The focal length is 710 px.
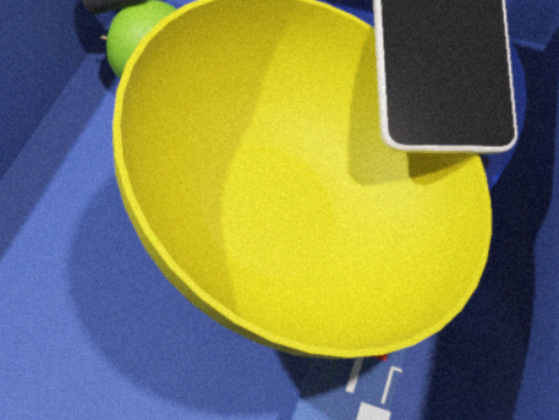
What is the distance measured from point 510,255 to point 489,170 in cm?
10.3

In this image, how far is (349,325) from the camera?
0.353 meters

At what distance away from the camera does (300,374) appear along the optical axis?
430mm

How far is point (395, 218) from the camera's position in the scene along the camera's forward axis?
15.82 inches

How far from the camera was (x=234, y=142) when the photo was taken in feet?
1.305

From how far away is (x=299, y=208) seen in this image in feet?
1.301

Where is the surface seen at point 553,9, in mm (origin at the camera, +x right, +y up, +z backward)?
(226, 165, -585)

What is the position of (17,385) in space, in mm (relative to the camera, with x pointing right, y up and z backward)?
(-158, -106, -426)

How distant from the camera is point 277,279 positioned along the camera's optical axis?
0.371m

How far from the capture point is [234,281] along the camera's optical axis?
1.174 feet

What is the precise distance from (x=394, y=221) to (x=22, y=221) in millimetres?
268

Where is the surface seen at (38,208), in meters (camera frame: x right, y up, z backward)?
(-0.174, 0.001, -0.507)

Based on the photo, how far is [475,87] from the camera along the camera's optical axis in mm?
381

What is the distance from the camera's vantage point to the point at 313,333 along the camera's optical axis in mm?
342
